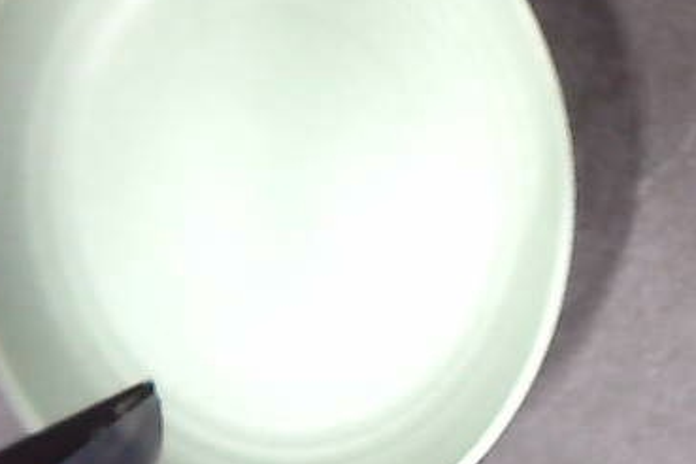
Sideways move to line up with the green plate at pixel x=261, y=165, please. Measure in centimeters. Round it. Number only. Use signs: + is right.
-6
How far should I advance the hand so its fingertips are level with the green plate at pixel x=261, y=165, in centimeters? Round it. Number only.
13
